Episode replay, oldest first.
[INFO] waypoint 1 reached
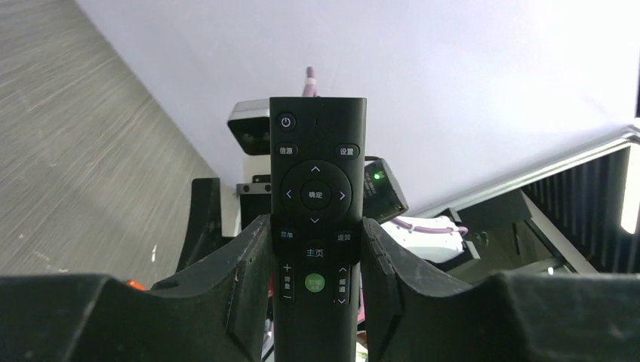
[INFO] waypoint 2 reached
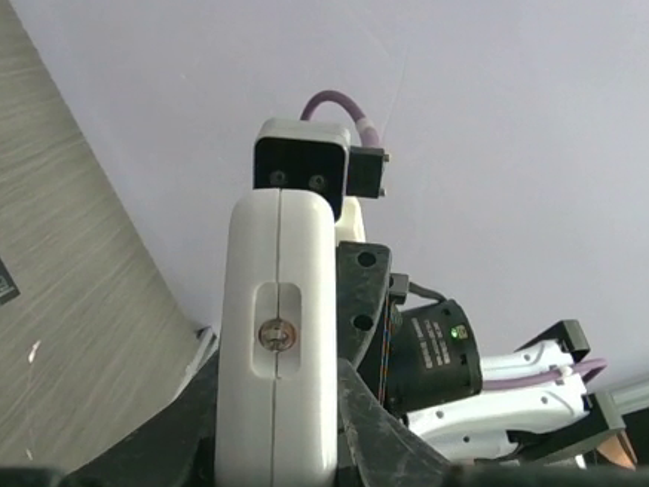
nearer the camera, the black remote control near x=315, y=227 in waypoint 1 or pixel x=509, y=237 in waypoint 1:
The black remote control near x=315, y=227 in waypoint 1
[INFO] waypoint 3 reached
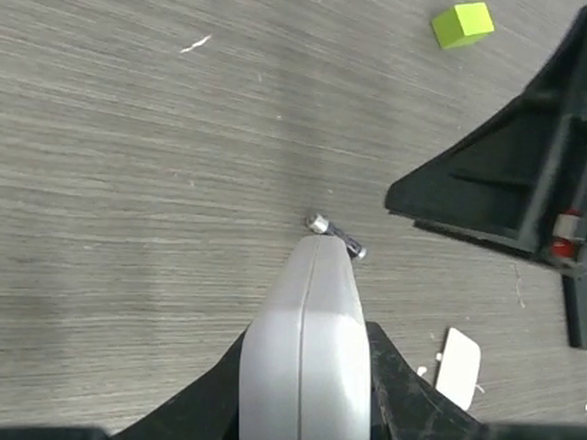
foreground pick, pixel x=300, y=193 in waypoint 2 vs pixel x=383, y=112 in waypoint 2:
Pixel x=300, y=193 in waypoint 2
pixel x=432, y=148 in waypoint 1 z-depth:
778 mm
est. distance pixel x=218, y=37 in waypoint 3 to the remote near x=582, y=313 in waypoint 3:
390 mm
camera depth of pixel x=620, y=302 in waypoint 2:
818 mm
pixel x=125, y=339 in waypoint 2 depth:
661 mm
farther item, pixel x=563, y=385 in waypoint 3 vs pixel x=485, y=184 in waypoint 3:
Pixel x=563, y=385 in waypoint 3
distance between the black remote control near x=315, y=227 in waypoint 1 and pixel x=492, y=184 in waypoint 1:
849 mm
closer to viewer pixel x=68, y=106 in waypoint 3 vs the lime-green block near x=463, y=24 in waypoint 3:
Pixel x=68, y=106 in waypoint 3
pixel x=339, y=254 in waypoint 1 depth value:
130 mm
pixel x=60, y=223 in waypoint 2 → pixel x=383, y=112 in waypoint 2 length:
378 mm
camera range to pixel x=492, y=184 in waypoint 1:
847 mm
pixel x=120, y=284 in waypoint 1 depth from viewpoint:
36 mm
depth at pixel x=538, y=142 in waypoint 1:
793 mm
